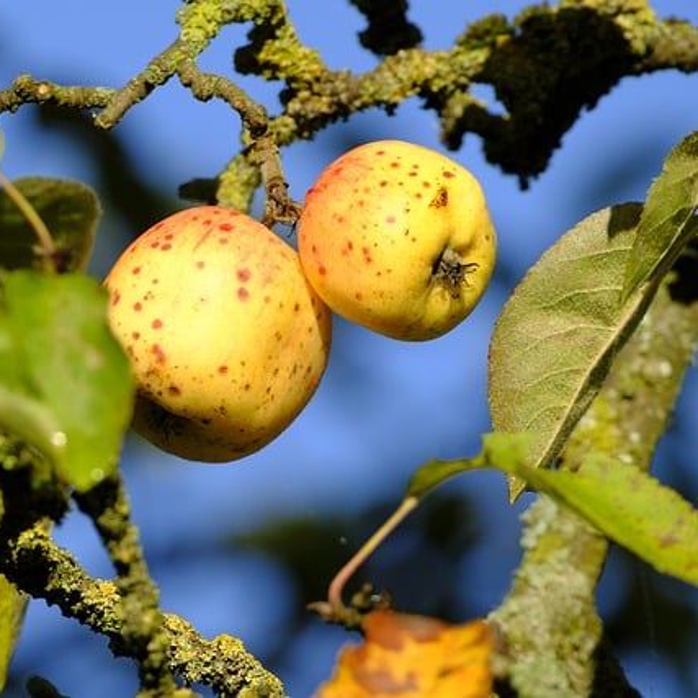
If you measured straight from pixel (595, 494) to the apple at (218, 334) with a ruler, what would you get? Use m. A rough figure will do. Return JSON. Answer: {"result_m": 0.13}
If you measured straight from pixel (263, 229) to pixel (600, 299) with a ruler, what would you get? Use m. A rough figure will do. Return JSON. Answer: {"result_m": 0.09}
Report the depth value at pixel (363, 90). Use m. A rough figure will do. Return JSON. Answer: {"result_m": 0.75}
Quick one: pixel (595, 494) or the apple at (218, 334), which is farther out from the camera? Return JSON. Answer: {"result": "apple at (218, 334)"}
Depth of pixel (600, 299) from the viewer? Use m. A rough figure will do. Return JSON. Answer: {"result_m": 0.67}
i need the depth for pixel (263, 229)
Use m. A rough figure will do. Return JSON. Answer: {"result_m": 0.65}
